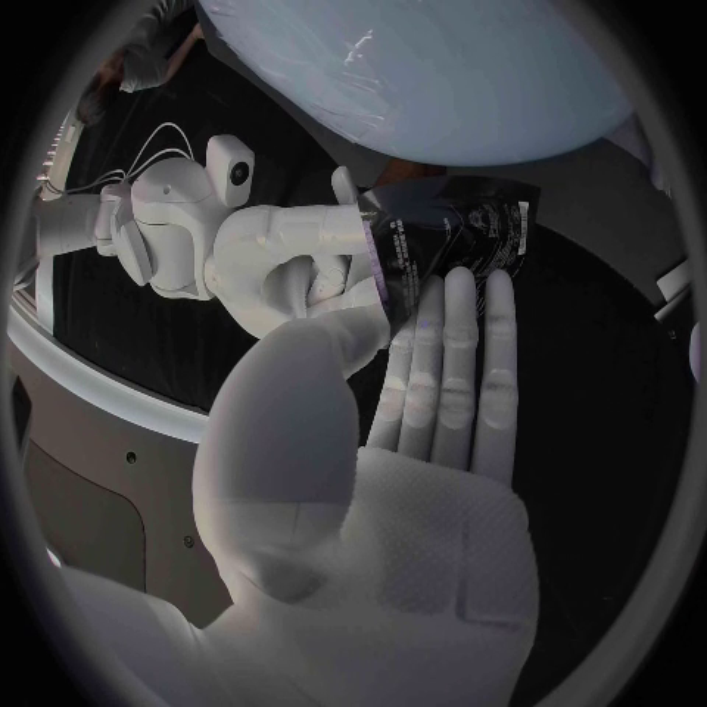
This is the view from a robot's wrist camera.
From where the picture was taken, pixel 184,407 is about 44 in away.
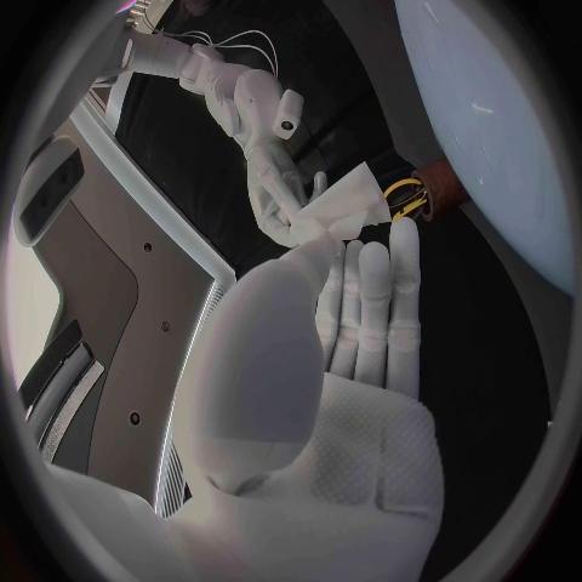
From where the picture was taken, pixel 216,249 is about 59 in away.
